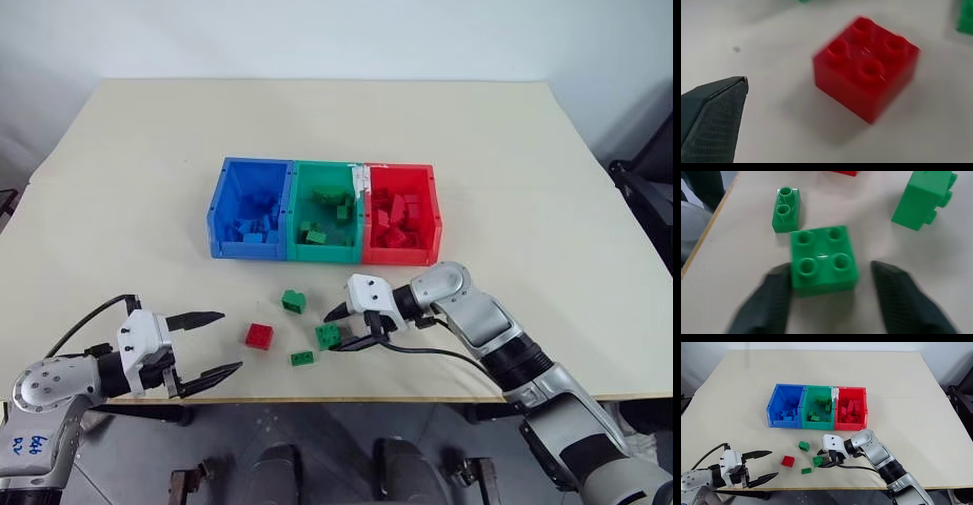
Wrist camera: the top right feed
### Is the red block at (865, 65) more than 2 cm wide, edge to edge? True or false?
true

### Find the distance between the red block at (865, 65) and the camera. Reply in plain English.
The distance between the camera and the red block at (865, 65) comes out to 13.8 cm.

